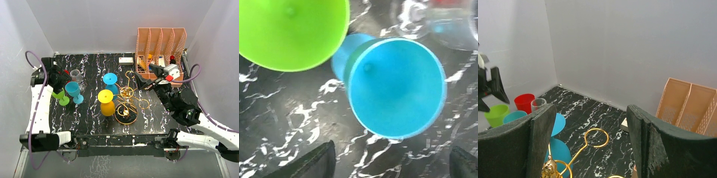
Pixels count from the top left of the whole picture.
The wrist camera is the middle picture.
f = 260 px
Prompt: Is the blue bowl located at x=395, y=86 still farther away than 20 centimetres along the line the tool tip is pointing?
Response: no

